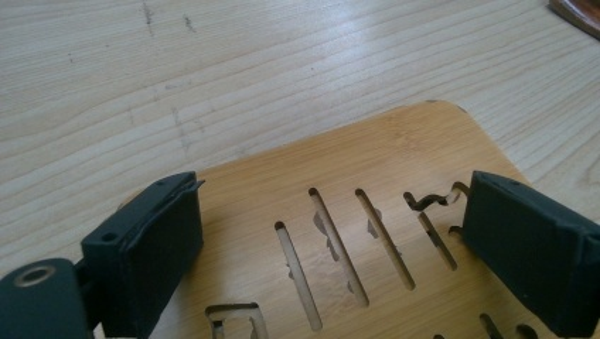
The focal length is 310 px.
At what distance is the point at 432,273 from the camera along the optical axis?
0.312 feet

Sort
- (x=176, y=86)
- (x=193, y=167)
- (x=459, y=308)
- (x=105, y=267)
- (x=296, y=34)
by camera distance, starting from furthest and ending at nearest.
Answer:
(x=296, y=34), (x=176, y=86), (x=193, y=167), (x=459, y=308), (x=105, y=267)

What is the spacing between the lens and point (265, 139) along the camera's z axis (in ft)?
0.43

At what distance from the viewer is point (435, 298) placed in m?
0.09

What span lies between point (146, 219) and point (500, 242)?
8.4 cm

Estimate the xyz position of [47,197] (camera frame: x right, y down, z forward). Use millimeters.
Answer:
(-98, 11, 118)

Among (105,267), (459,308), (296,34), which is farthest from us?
(296,34)

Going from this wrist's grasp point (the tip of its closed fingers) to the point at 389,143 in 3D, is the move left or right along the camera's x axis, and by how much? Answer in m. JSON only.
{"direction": "right", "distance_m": 0.025}

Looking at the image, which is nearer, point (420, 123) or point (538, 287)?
point (538, 287)

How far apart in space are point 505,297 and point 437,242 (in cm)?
2.4

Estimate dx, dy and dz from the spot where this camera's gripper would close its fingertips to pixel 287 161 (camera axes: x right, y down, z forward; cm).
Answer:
(-1.4, -1.1, 0.3)

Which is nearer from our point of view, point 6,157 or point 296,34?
point 6,157

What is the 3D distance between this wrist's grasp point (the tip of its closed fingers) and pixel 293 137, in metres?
0.03

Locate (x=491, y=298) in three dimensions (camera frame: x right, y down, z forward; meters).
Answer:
(0.057, 0.039, 0.091)

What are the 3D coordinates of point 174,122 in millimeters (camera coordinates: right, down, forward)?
(-56, -21, 137)

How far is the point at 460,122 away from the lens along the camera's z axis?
12.5 centimetres

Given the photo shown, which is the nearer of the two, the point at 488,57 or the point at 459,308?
the point at 459,308

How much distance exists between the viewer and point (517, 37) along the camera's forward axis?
0.544 ft

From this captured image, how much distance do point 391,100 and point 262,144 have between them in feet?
0.21

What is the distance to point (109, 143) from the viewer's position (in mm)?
131

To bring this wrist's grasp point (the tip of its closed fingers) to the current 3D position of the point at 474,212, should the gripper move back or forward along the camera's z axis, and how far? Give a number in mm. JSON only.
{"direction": "back", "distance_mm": 28}

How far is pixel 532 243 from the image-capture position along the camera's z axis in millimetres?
67

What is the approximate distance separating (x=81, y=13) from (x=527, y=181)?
0.24 metres

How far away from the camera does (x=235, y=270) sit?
9.6cm

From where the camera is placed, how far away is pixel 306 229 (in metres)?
0.10

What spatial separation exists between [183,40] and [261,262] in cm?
13.2

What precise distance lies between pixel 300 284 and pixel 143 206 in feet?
0.17
